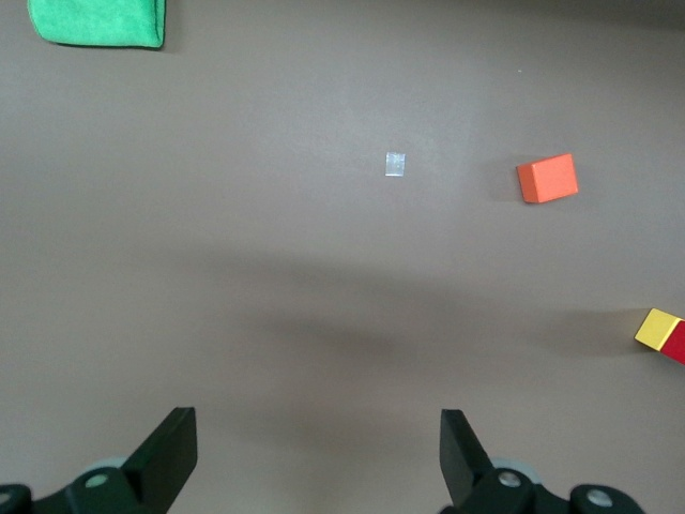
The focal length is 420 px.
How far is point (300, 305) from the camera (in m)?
0.581
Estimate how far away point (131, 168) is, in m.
0.552
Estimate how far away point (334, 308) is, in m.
0.580
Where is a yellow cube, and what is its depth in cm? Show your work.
Location: (659, 323)
Endpoints: (647, 345), (667, 313)
Size in pixels = sqrt((667 - 647)^2 + (345 - 313)^2) = 38 px
Real size: about 4.9 cm
Distance = focal length * real size / size in pixels = 420 * 4.9 / 38 = 54.2 cm
